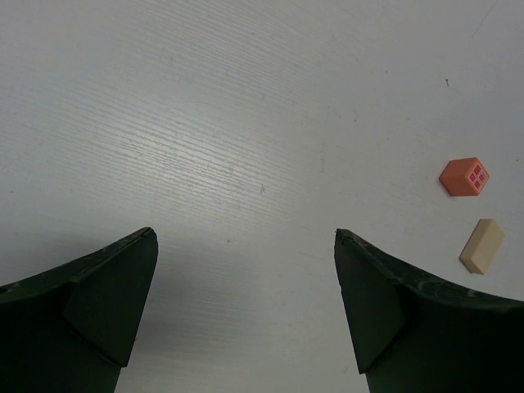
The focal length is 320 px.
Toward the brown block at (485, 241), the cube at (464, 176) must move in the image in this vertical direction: down.
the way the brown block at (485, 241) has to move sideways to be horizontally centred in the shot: left.
